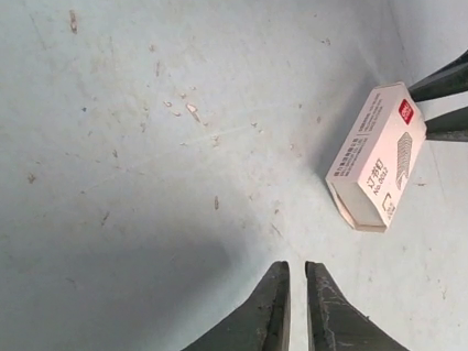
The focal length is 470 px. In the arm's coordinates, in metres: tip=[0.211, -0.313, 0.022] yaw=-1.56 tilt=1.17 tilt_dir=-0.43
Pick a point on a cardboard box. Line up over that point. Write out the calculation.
Cardboard box: at (376, 160)
Spot straight below the gripper: (262, 272)
Error right in the picture: about 0.038 m
Error up in the picture: about 0.042 m
Picture right, in the arm's axes = (cos(yaw), sin(yaw)) = (cos(-1.56), sin(-1.56)) = (0.011, -1.000)
Picture up, in the arm's axes = (-sin(yaw), cos(yaw)) = (1.000, 0.011)
Move = error right * picture right + error up * picture up = 0.038 * (0.011, -1.000) + 0.042 * (1.000, 0.011) = (0.042, -0.038) m
Goal = tip + move = (0.211, -0.313) + (0.042, -0.038) = (0.253, -0.351) m
Distance to move = sqrt(0.042^2 + (-0.038)^2) = 0.057 m
Already lined up (within 0.02 m)? 0.057 >= 0.02, so no
